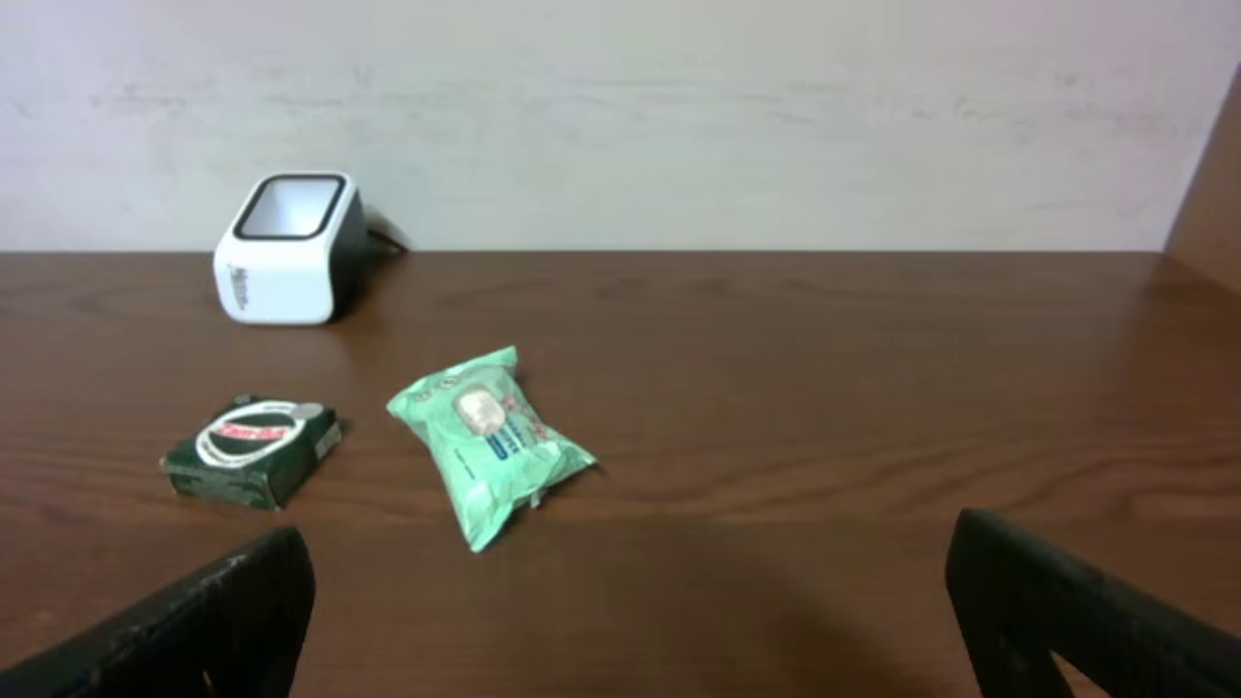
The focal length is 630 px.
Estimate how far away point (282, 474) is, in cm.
31.9
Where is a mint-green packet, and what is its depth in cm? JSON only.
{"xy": [501, 454], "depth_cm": 31.4}
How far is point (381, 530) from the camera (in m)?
0.309
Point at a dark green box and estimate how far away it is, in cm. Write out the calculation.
Position in the image: (247, 458)
Endpoints: (184, 442), (320, 460)
Span in the image = sqrt((320 - 184)**2 + (460 - 442)**2) = 137 px
Physical span ~ 6.9 cm
Depth = focal length * physical span / span in the image = 630 * 6.9 / 137 = 31.7 cm
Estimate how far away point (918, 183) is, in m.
0.584
